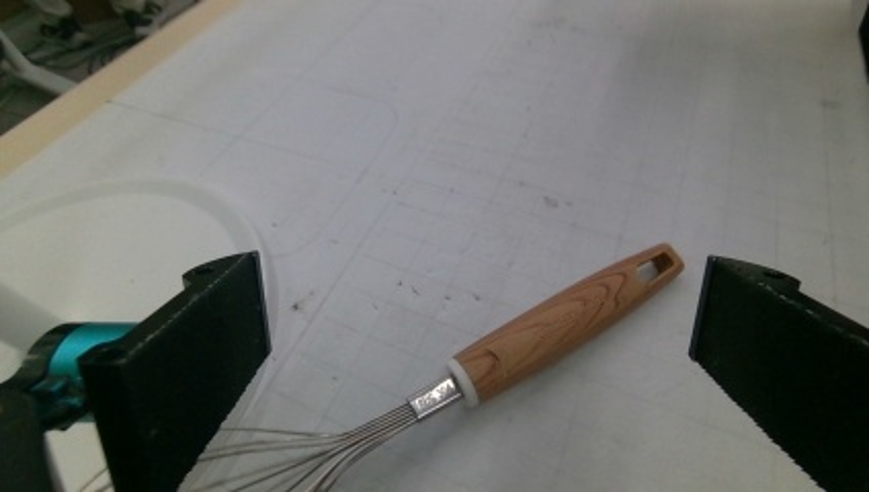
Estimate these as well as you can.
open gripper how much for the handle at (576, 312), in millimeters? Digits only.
23

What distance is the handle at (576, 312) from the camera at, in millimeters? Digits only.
188

